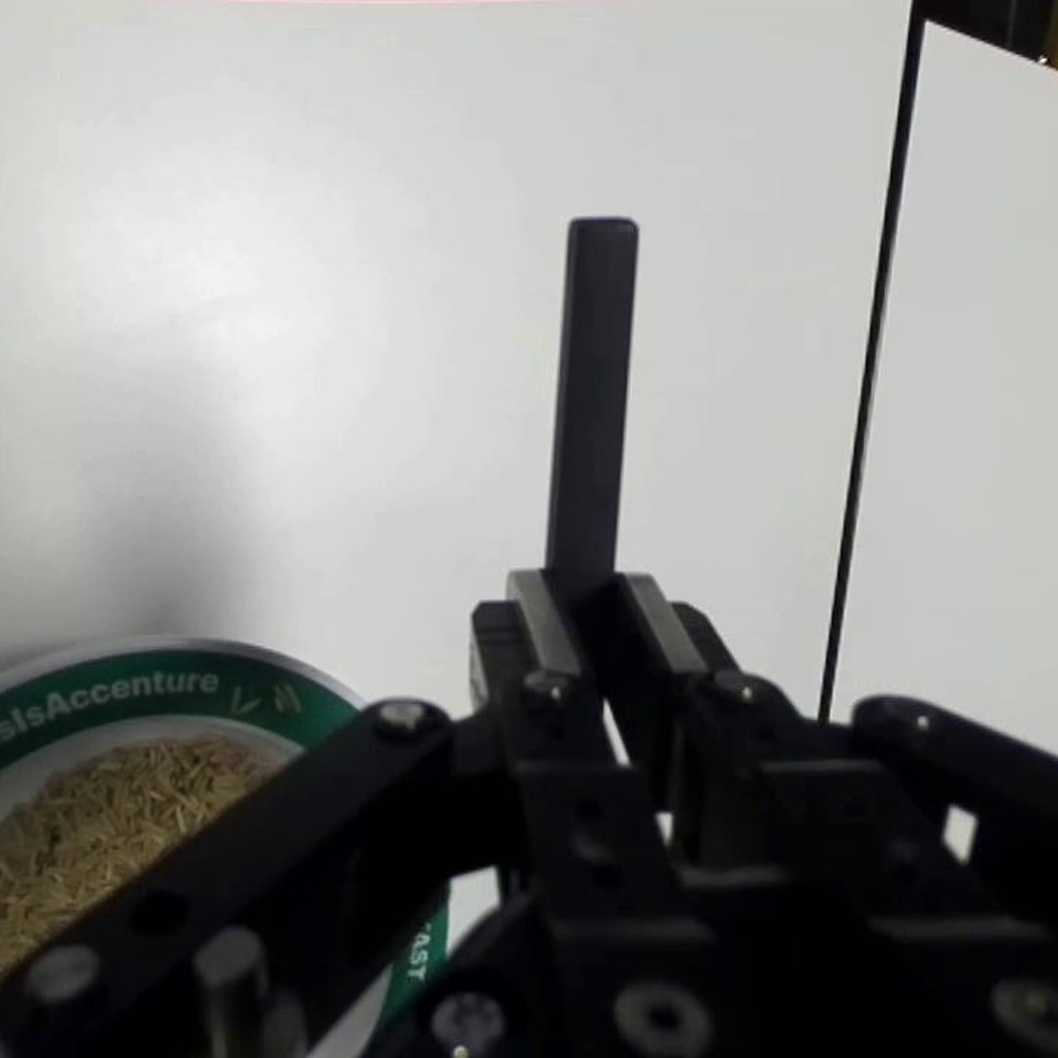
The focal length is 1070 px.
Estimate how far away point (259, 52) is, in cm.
29.1
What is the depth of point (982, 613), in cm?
45.1
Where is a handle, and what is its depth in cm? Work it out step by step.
Position in the image: (592, 398)
Edge pixels: (578, 599), (604, 218)
Apparent span = √((604 - 578)² + (599 - 218)²) = 382 px
Physical span ≈ 5.8 cm
Distance = focal length · physical span / apparent span = 1070 · 5.8 / 382 = 16.2 cm
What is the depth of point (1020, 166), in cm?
42.0
